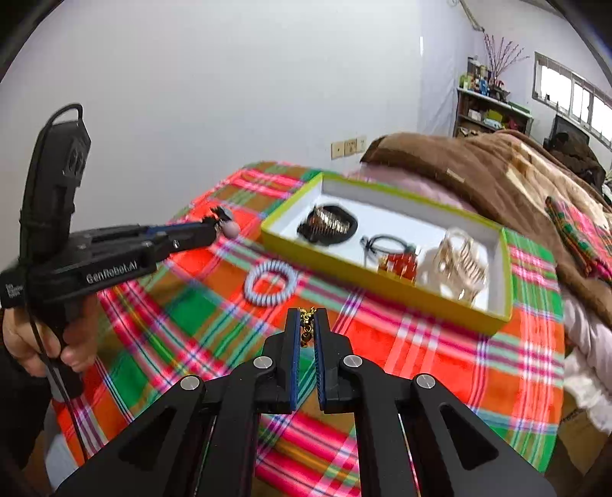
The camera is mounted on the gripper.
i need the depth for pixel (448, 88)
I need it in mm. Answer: Pixel (448, 88) sits about 1280mm away.
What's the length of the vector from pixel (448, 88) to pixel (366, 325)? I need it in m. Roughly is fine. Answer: The distance is about 2.13m.
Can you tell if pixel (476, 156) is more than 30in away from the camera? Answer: No
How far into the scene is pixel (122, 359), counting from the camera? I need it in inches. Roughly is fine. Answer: Close to 7in.
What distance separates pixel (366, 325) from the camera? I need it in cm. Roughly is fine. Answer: Somewhere near 20cm.
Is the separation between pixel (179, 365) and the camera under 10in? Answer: Yes
